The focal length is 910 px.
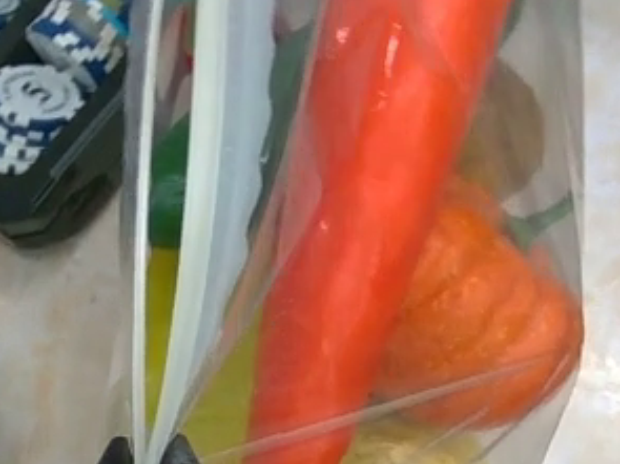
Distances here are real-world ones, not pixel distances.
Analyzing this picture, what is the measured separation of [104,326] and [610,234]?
211 mm

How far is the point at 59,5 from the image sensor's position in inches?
14.37

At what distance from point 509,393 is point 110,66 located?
0.210 metres

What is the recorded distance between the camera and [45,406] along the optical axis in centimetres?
36.7

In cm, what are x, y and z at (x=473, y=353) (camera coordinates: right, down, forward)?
(4.0, 3.1, 23.8)

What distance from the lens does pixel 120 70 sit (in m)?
0.367

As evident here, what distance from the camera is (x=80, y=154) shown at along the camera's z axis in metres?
0.360

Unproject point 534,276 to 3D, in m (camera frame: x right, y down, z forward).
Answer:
(0.057, 0.012, 0.250)

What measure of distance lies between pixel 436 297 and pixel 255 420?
0.064 meters

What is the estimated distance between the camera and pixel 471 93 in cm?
22.1

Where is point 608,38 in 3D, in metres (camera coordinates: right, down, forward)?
(0.125, -0.081, 0.429)

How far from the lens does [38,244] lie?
37.3 centimetres

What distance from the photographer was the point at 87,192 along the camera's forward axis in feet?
1.241

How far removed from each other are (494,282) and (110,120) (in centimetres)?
18.9

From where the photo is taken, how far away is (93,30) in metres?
0.360

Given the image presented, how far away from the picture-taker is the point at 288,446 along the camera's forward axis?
193mm
